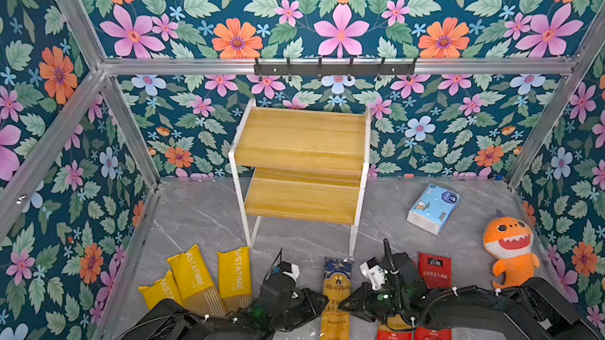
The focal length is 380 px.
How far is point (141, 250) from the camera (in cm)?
109.0
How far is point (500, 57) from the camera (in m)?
0.944
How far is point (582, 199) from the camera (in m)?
0.960
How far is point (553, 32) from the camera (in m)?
0.897
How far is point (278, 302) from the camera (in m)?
0.738
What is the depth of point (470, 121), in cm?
110.2
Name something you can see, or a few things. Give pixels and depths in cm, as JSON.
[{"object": "blue tissue pack", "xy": [435, 207], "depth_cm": 108.8}, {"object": "black hook rail", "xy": [288, 69], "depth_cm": 93.4}]
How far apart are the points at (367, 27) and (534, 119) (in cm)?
57.2
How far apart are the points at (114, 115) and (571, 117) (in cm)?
124.0
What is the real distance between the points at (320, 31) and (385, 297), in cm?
63.2
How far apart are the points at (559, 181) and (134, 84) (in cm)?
119.5
